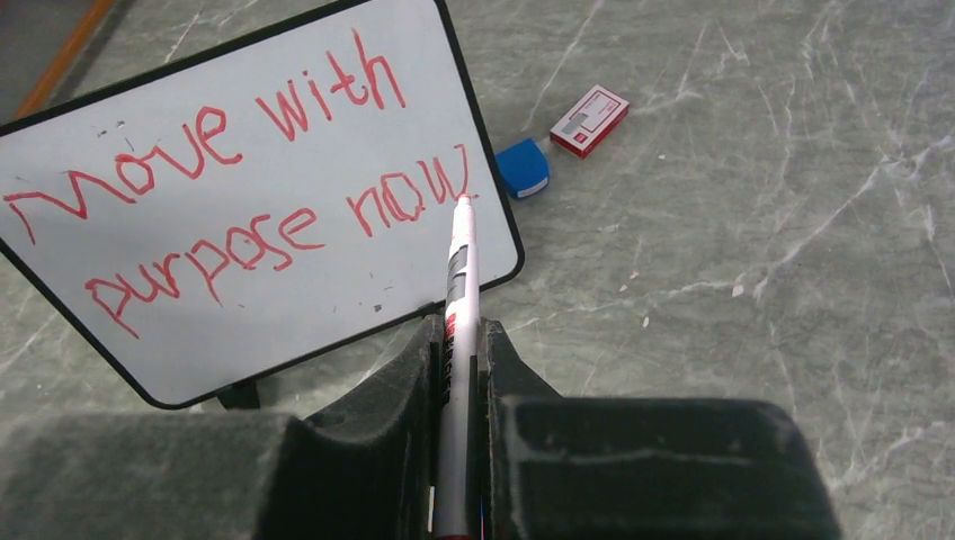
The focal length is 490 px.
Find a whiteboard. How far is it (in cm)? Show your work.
Position in the image: (226, 218)
Edge pixels: (37, 287), (481, 122)
Size in pixels = sqrt((481 - 37)**2 + (287 - 122)**2) = 474 px
True size ~ 29.7 cm
Depth = focal length * true size / size in pixels = 490 * 29.7 / 474 = 30.7 cm
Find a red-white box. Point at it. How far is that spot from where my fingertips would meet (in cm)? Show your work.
Where the fingertips would meet: at (467, 329), depth ~ 14.9 cm
Red-white box: at (601, 107), depth ~ 43.9 cm
Forward = object depth - fingertip depth = 43.9 - 14.9 = 29.0 cm
Right of the fingertips ~ 11.0 cm
Down from the fingertips ~ -16.3 cm
Distance = sqrt(forward**2 + right**2 + down**2) = sqrt(29.0**2 + 11.0**2 + (-16.3)**2) = 35.0 cm
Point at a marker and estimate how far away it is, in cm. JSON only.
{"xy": [455, 486], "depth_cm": 9.6}
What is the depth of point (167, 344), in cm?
34.1
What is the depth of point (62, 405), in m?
0.405
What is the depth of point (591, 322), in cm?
37.8
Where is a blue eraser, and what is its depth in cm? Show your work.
Position in the image: (521, 162)
Edge pixels: (512, 147), (535, 193)
Size in pixels = sqrt((535 - 512)**2 + (193 - 147)**2) = 51 px
True size ~ 4.6 cm
Depth = focal length * true size / size in pixels = 490 * 4.6 / 51 = 44.2 cm
